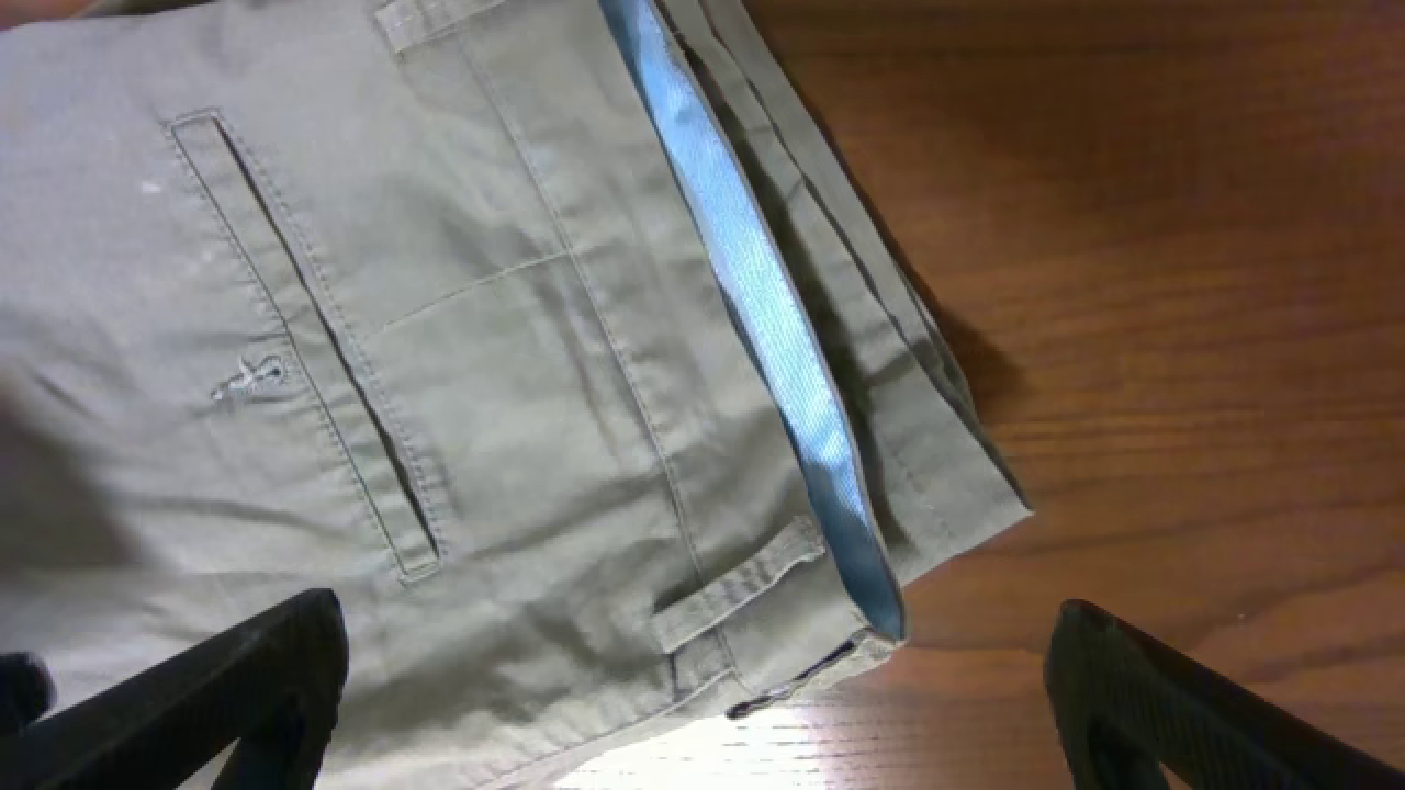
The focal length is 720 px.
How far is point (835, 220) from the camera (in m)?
0.204
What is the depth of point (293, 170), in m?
0.213
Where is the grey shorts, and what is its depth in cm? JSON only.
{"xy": [475, 354], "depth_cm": 21.6}
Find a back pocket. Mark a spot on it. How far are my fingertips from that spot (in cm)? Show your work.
Where the fingertips would meet: pixel (694, 653), depth ≈ 9.5 cm
Back pocket: pixel (227, 167), depth ≈ 21.5 cm
Forward = object depth − fingertip depth = 21.5 − 9.5 = 12.0 cm
Right of the fingertips ≈ -14.2 cm
Down from the fingertips ≈ -10.3 cm
Distance = √(forward² + right² + down²) = √(12.0² + (-14.2)² + (-10.3)²) = 21.3 cm
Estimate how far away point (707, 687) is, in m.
0.199
